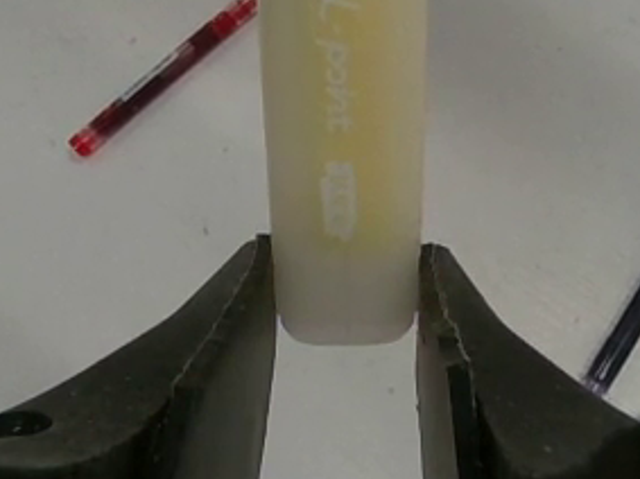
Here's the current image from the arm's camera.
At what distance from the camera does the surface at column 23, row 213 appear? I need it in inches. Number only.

14.8

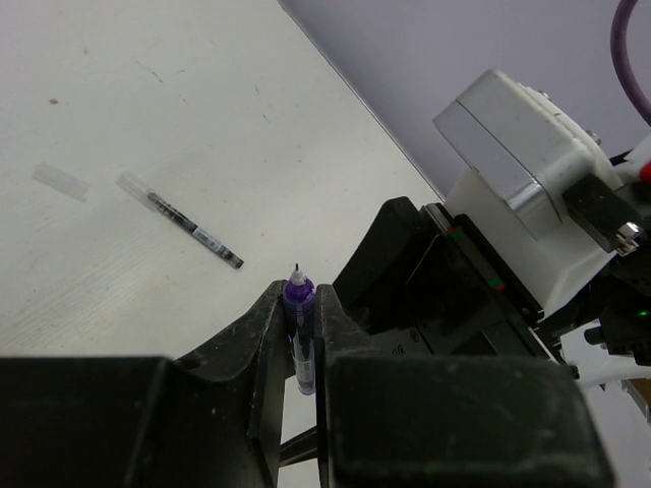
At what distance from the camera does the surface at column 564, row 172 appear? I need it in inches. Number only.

4.1

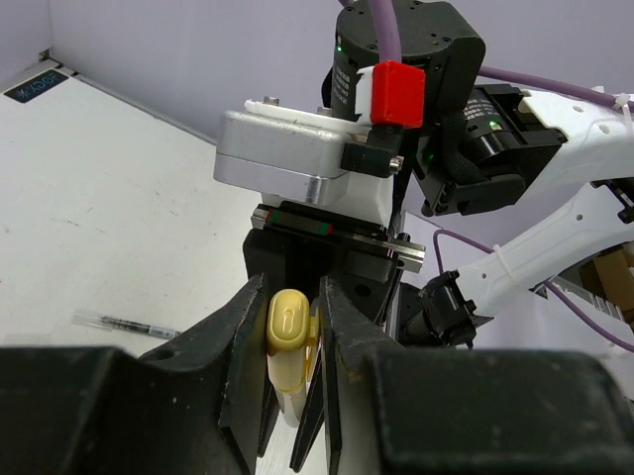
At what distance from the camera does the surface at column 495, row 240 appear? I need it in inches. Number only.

31.8

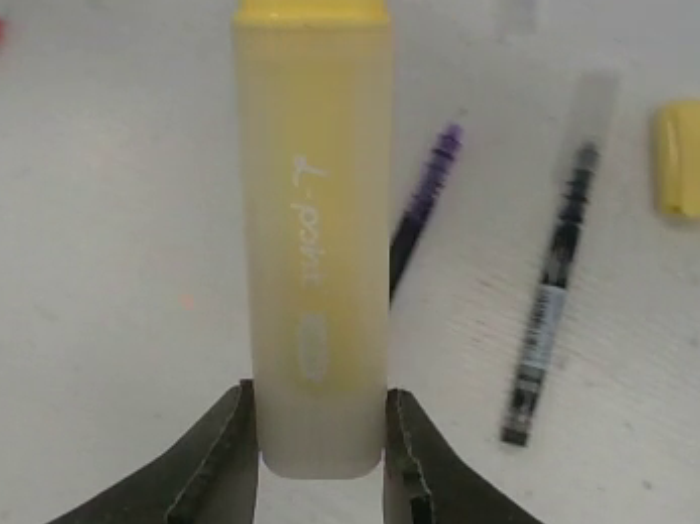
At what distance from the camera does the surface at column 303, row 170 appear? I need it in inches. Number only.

4.7

